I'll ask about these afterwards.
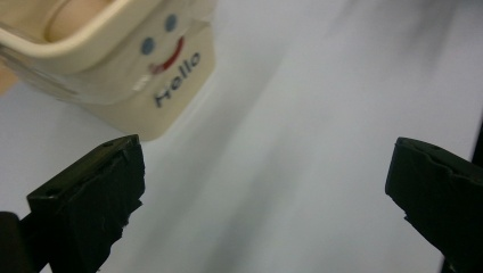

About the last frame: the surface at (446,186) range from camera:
6.8 cm.
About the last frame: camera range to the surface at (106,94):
17.9 cm.
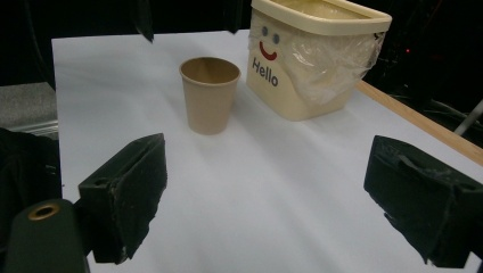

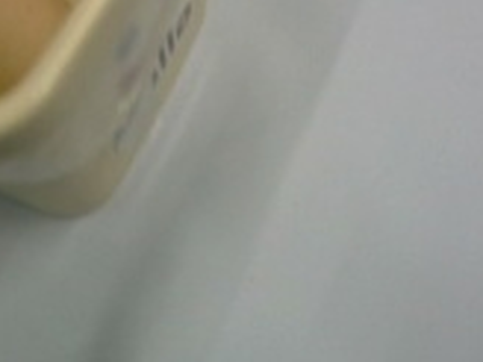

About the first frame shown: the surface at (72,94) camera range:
18.1 cm.
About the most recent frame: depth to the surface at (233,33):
31.8 cm.
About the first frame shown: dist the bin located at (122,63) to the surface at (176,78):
7.2 cm.
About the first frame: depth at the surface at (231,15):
33.9 cm.
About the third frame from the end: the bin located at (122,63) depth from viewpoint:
16.9 cm.
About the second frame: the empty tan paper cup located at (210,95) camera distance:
28.4 cm.
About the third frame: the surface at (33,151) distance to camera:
17.0 cm.
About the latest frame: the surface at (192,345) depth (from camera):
28.1 cm.
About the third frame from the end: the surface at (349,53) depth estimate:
30.4 cm.
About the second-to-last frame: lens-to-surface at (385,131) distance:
38.7 cm.
